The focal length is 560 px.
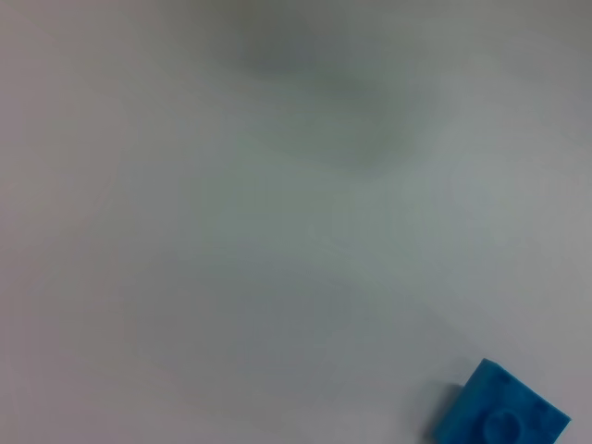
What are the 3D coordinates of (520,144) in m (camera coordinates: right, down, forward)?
(0.094, -0.033, 0.233)

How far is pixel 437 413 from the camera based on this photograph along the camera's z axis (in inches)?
7.76

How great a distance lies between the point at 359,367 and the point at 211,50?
0.477 ft

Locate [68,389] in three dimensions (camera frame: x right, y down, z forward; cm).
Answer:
(-7.6, 5.6, 19.5)

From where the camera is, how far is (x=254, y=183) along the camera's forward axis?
22.2cm

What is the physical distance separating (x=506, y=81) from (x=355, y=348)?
0.132 meters

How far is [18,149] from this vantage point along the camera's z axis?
225mm

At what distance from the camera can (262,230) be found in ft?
0.709

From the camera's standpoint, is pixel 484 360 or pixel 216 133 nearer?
pixel 484 360

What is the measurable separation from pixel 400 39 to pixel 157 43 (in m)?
0.106

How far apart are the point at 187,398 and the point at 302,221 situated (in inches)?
3.02

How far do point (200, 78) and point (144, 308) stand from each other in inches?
3.92

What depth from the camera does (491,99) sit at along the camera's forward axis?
24.0cm

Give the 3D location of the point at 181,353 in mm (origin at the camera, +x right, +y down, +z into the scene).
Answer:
(-38, 45, 200)

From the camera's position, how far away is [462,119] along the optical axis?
0.774 ft

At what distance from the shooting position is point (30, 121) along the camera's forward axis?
230 mm

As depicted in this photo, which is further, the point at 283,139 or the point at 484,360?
the point at 283,139

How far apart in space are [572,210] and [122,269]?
175mm

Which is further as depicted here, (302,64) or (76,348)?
(302,64)

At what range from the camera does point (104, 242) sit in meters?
0.213

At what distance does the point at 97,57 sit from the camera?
241mm
